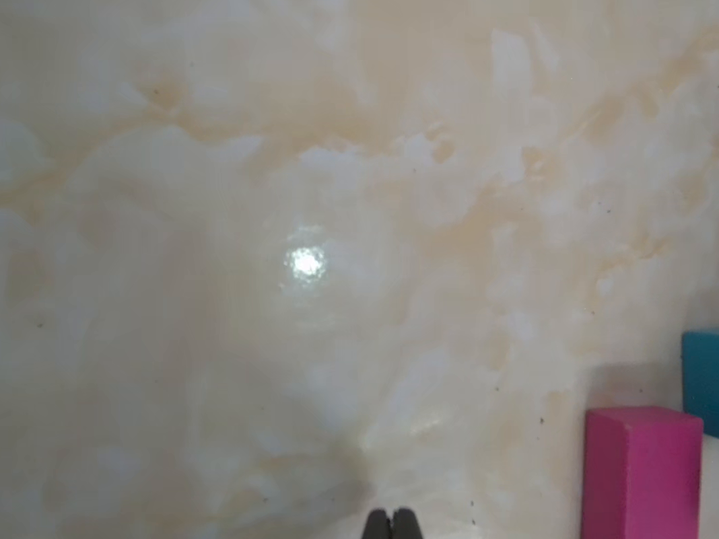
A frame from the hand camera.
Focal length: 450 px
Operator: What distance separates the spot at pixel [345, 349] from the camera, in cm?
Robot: 10.6 cm
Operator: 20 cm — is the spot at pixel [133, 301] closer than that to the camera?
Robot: yes
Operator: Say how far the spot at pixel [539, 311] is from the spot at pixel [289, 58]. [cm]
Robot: 8.7 cm
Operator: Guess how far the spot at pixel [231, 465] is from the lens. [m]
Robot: 0.098 m
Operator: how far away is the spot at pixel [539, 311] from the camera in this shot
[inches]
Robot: 4.8 in
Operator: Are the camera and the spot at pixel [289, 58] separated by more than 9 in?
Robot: no
